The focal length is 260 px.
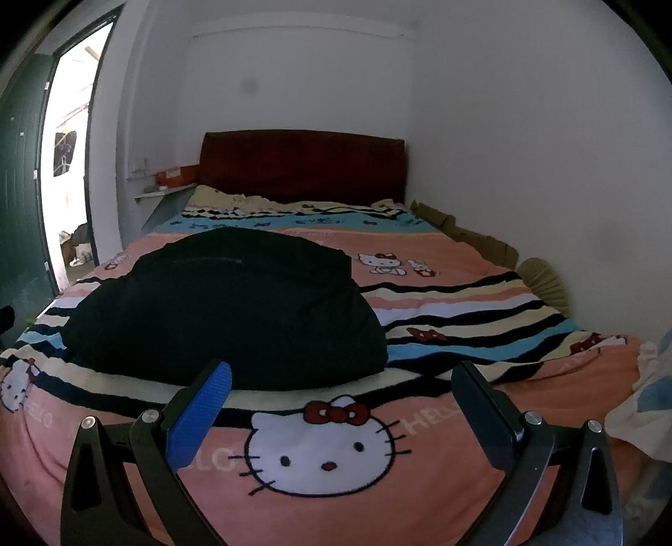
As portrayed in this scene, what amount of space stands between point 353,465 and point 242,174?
1.775 meters

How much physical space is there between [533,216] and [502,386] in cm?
67.0

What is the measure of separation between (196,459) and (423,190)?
170.9 cm

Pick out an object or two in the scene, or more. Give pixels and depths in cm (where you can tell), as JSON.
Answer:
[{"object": "pale cloth", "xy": [642, 403]}, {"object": "garment", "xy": [227, 306], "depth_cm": 30.5}]

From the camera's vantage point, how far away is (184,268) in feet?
1.061

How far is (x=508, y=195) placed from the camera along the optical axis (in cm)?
79.4

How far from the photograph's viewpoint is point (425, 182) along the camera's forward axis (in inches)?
59.07

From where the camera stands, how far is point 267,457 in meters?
0.205

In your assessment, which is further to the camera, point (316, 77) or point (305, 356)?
point (316, 77)

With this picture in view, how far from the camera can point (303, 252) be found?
0.461 m

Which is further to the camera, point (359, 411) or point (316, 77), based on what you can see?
point (316, 77)

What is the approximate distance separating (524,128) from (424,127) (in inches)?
35.92

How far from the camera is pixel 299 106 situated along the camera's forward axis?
4.950 ft

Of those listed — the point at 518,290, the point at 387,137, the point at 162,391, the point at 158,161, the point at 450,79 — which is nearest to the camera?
the point at 162,391

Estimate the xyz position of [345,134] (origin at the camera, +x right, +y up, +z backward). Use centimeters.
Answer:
(3.1, 107.0, -160.1)

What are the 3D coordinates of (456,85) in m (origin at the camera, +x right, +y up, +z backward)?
(0.610, 1.066, -0.960)

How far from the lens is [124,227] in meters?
1.108

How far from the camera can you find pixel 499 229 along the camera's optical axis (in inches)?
34.54
